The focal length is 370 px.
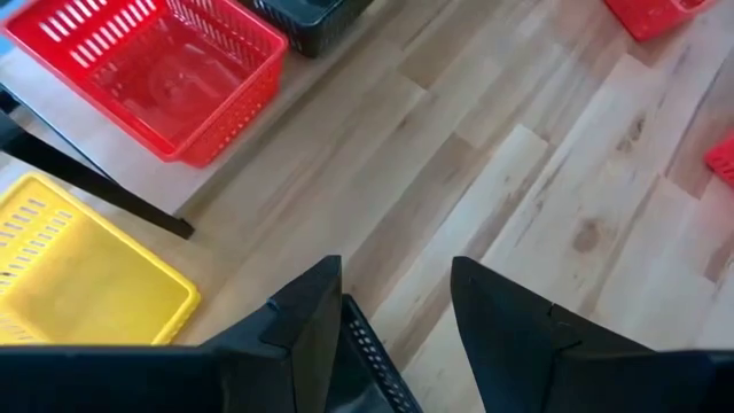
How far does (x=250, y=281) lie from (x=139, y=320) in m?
0.09

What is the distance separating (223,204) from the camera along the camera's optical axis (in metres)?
0.32

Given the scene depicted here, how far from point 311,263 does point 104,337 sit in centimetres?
16.6

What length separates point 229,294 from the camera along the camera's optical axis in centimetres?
30.0

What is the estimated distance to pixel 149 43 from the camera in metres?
0.31

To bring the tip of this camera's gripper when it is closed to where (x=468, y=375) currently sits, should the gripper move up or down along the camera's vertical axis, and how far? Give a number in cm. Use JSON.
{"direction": "down", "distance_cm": 11.3}

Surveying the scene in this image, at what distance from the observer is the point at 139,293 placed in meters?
0.29

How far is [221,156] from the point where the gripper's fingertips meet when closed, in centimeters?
22.1

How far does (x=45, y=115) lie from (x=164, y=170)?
10.9 cm

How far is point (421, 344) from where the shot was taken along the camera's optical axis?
29.8cm

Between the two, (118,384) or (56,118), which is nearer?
(118,384)

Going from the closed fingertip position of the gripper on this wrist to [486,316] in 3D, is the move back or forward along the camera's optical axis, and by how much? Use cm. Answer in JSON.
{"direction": "back", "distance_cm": 2.8}

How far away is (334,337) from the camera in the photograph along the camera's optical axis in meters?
0.09

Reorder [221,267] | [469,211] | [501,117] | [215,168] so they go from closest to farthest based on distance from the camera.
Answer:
[215,168] < [221,267] < [469,211] < [501,117]

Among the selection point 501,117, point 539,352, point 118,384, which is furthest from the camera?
point 501,117

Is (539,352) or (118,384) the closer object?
(118,384)

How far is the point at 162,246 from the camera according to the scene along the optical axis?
0.31 meters

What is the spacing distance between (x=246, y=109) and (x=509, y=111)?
245 millimetres

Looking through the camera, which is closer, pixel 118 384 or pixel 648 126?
pixel 118 384

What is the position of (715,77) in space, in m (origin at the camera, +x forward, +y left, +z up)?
(0.386, -0.362, 0.139)

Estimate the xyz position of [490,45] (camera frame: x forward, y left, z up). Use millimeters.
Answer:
(381, -124, 170)

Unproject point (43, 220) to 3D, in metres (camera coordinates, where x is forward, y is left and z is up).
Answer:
(0.275, 0.244, -0.008)

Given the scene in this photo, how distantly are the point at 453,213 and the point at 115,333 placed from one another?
0.949 ft

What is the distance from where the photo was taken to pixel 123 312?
28.8cm

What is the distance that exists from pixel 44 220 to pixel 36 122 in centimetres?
9.9

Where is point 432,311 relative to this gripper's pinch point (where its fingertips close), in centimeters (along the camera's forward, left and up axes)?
(19.6, -4.2, -6.4)

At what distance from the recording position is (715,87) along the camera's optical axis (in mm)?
383
